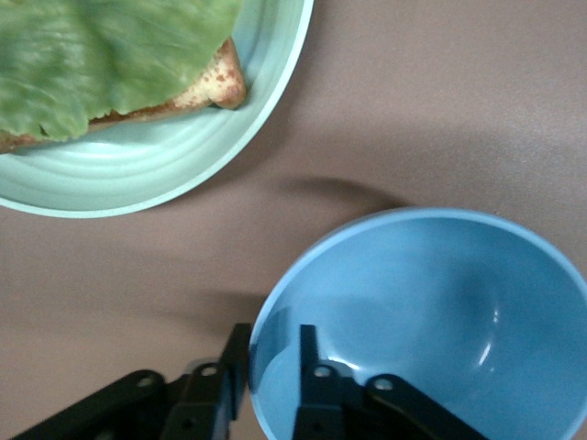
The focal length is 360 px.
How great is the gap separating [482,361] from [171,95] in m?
0.19

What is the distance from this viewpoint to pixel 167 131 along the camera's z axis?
163mm

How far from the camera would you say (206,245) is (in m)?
0.18

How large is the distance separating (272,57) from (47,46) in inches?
3.06

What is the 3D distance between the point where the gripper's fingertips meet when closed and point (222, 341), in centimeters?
4.6

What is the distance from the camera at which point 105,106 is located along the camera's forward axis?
12.5 cm

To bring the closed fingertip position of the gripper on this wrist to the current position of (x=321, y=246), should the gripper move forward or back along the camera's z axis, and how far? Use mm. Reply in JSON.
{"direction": "back", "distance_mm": 43}

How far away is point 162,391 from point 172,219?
0.09m

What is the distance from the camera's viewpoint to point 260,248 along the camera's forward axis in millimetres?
182

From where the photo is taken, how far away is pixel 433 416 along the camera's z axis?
9.7 centimetres

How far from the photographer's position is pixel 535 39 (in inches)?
6.05

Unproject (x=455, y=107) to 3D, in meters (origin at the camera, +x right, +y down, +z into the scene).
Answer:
(0.073, -0.053, 0.162)

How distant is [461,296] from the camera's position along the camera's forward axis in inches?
7.04

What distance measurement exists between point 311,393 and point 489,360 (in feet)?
0.37

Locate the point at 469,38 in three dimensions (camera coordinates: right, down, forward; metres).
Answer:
(0.075, -0.081, 0.154)

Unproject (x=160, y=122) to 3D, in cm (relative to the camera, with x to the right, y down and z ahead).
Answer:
(-6.2, -4.6, 16.1)

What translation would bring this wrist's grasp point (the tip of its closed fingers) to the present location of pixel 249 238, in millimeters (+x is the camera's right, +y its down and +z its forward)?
(-14, -55, 17)

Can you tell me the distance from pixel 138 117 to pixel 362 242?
4.43 inches

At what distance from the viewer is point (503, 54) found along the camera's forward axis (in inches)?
6.12

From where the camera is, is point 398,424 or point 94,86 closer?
point 398,424

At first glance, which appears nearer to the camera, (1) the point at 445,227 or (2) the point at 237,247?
(1) the point at 445,227

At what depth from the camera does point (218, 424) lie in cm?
9.9

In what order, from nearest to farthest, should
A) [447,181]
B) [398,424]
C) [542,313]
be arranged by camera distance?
1. [398,424]
2. [542,313]
3. [447,181]

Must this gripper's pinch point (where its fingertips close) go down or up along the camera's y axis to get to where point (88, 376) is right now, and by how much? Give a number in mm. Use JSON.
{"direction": "down", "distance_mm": 27}

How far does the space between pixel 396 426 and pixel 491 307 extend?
0.10 m

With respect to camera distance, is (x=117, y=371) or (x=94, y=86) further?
(x=117, y=371)

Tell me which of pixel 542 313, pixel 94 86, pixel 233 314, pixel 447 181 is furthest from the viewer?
pixel 233 314
